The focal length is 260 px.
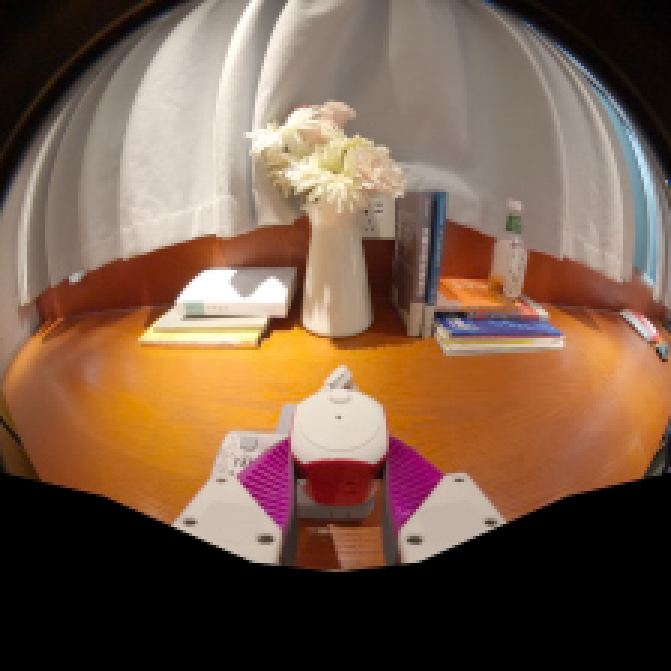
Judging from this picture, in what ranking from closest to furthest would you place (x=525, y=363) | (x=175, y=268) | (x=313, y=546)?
(x=313, y=546) < (x=525, y=363) < (x=175, y=268)

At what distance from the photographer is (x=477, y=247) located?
1.700ft

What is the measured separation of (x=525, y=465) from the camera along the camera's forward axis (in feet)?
0.655

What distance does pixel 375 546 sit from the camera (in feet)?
0.520

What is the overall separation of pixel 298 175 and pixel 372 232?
23.7cm

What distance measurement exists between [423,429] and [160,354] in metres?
0.452

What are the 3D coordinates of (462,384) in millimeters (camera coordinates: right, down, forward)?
(175, 69, 327)

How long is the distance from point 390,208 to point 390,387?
33.0cm

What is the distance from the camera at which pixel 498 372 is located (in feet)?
1.118

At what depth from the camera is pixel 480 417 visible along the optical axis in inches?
10.74

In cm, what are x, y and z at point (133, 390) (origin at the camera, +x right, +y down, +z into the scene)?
(-32.6, 9.1, 31.8)

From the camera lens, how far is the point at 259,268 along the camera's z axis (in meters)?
0.539

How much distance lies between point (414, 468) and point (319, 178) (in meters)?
0.298

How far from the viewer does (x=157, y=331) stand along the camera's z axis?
0.445 meters

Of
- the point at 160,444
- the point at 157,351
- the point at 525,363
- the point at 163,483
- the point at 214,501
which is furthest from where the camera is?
the point at 157,351

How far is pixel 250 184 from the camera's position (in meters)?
0.370

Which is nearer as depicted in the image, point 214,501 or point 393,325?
point 214,501

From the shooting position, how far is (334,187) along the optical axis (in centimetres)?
27.1

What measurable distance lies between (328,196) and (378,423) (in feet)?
0.836

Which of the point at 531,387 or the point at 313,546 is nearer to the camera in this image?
the point at 313,546

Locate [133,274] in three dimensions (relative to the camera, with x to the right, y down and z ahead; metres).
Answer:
(-0.586, -0.175, 0.570)

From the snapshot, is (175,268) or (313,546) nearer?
(313,546)

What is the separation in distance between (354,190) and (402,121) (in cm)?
31.4
